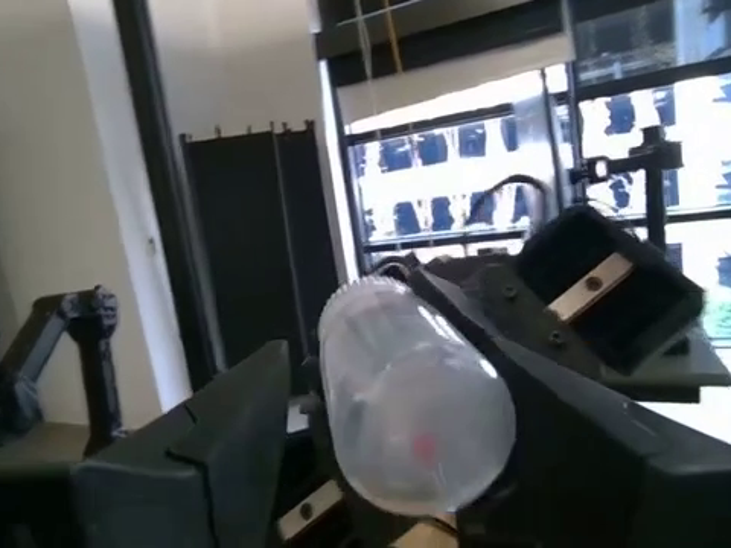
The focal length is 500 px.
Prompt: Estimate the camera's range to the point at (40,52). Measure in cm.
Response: 259.4 cm.

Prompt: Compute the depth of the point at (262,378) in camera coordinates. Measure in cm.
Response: 8.3 cm.

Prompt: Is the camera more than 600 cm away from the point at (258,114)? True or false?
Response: False.

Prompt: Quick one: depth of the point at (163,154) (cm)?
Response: 58.0 cm.

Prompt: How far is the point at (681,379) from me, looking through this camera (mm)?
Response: 790 mm.

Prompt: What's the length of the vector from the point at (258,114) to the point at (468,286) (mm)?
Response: 3255 mm.

